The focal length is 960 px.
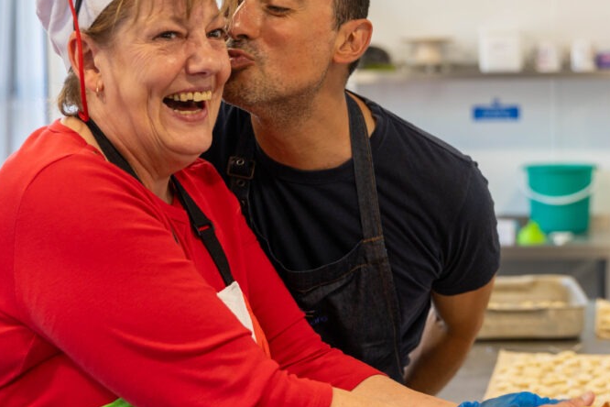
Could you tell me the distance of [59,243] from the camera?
3.90 ft

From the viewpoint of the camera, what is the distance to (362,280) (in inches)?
73.6

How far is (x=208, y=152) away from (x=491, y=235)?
655 millimetres

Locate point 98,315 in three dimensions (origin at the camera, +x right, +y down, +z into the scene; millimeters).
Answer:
(-254, 138, 1189)

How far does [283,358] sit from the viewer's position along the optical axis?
5.46 feet

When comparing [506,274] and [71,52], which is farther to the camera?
[506,274]

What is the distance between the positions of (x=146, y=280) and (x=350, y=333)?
74cm

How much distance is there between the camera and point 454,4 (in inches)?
214

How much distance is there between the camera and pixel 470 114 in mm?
5479

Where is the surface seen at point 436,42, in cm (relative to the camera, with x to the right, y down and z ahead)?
(72, -88, 525)

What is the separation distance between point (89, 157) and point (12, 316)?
226mm

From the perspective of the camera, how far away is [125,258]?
121 cm

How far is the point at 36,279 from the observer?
3.90 ft

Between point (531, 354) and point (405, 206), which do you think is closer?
point (405, 206)

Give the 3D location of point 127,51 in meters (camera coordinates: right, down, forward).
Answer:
(-0.25, -0.21, 1.33)

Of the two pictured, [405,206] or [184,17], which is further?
[405,206]

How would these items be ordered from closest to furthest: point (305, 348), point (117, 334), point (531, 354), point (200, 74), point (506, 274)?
1. point (117, 334)
2. point (200, 74)
3. point (305, 348)
4. point (531, 354)
5. point (506, 274)

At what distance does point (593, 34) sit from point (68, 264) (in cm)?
458

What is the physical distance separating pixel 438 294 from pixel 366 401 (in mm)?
917

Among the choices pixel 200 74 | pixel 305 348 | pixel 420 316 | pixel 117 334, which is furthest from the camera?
pixel 420 316

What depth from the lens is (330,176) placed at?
6.23ft

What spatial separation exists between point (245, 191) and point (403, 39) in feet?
11.6

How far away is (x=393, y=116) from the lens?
6.77ft
